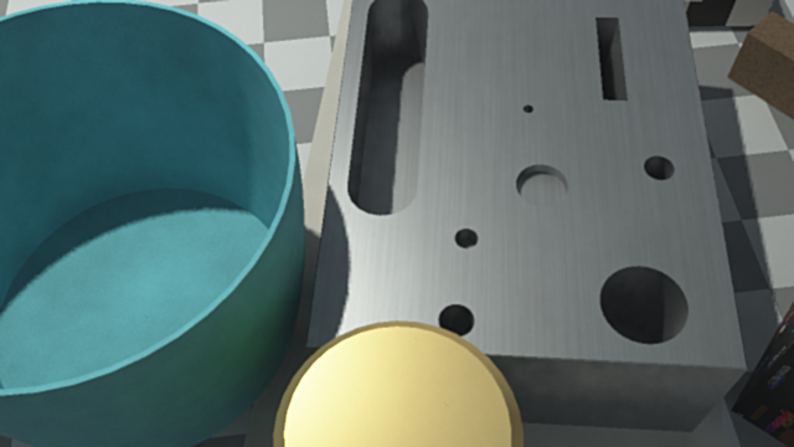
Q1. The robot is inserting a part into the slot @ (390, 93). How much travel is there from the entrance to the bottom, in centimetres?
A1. Around 4.2 cm

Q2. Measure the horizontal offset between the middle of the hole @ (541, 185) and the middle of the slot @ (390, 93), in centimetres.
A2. Around 8.0 cm

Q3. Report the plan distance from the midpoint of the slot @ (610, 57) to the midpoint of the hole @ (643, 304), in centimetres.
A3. Around 12.4 cm

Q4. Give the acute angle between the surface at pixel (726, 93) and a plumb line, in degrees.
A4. Around 90 deg

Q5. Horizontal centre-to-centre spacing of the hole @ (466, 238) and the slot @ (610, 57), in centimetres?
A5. Around 11.7 cm

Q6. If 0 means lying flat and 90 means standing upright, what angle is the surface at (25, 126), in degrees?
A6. Around 83 deg

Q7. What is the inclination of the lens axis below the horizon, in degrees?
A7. Around 58 deg

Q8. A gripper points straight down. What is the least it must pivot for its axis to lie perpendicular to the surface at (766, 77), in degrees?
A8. Around 90 deg

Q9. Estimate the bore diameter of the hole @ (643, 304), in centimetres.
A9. Around 3.2 cm

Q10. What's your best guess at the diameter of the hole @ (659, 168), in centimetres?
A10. Around 1.2 cm

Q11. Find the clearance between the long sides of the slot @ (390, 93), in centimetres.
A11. Around 2.9 cm

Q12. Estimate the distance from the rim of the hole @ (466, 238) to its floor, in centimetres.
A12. Around 0.8 cm

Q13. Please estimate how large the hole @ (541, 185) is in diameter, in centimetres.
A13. Around 2.1 cm

